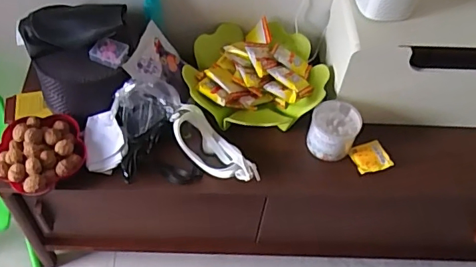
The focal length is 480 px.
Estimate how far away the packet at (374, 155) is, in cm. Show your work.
Edges: (354, 164), (386, 151)
Real size ≈ 6.7 cm
Apparent size = √((386 − 354)² + (164 − 151)²) = 35 px
Distance from the camera = focal length × real size / apparent size = 480 × 6.7 / 35 = 91.9 cm
